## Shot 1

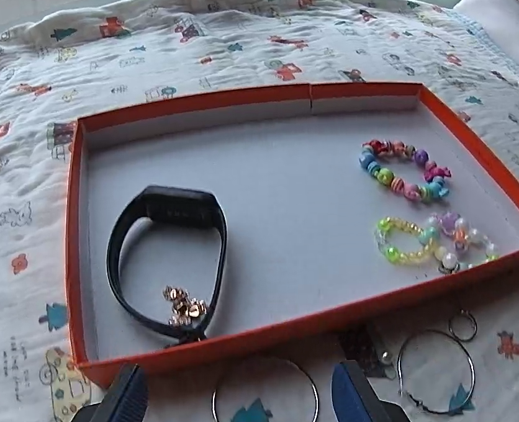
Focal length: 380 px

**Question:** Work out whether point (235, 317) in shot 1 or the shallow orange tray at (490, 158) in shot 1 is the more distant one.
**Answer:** When point (235, 317) in shot 1 and the shallow orange tray at (490, 158) in shot 1 are compared by camera distance, the farther is the shallow orange tray at (490, 158) in shot 1.

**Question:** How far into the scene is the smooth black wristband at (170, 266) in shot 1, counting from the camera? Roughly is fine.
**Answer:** Relative to the camera, the smooth black wristband at (170, 266) in shot 1 sits at a depth of 20 centimeters.

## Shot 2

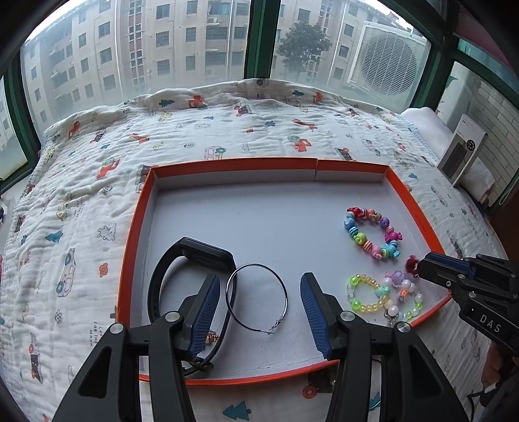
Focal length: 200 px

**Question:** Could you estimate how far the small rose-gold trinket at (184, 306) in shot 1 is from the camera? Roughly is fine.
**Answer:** From the lens, the small rose-gold trinket at (184, 306) in shot 1 is about 19 centimeters away.

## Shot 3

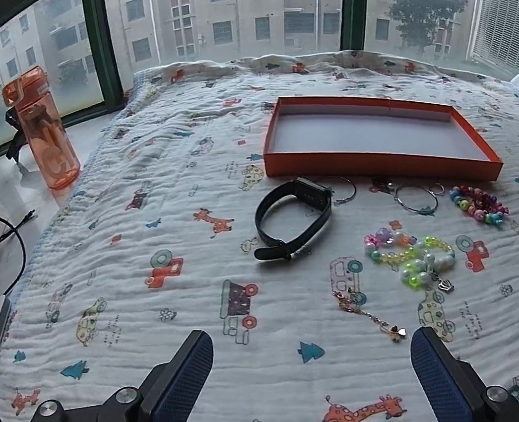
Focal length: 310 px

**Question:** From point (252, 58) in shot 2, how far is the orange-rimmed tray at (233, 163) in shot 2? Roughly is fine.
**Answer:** Taking depth into account, point (252, 58) in shot 2 and the orange-rimmed tray at (233, 163) in shot 2 are 29 centimeters apart.

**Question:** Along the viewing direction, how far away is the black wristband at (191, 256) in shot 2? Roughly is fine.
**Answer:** From where the picture was taken, the black wristband at (191, 256) in shot 2 is about 15 centimeters away.

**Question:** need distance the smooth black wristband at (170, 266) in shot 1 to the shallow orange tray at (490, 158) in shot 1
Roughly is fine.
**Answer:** The distance from the smooth black wristband at (170, 266) in shot 1 to the shallow orange tray at (490, 158) in shot 1 is 25 centimeters.

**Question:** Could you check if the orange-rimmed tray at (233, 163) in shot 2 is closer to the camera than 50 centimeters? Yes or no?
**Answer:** yes

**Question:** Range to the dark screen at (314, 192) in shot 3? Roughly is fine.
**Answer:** The estimated depth of the dark screen at (314, 192) in shot 3 from the camera is 29 centimeters.

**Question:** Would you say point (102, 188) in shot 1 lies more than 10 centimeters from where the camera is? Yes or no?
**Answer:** yes

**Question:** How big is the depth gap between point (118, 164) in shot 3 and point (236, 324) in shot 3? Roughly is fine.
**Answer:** Seen from the camera, point (118, 164) in shot 3 lies further off than point (236, 324) in shot 3 by about 22 centimeters.

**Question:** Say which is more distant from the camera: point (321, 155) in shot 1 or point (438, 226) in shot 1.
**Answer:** Of point (321, 155) in shot 1 and point (438, 226) in shot 1, the more distant from the viewpoint is point (321, 155) in shot 1.

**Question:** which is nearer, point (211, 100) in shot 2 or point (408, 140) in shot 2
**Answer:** In the depth comparison of point (211, 100) in shot 2 and point (408, 140) in shot 2, the closer one is point (211, 100) in shot 2.

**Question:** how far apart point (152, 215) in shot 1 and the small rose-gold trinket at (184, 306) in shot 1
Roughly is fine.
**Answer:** The distance of point (152, 215) in shot 1 from the small rose-gold trinket at (184, 306) in shot 1 is about 6 centimeters.

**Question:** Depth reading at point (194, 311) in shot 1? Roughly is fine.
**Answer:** The z-distance from the camera to point (194, 311) in shot 1 is 18 centimeters.

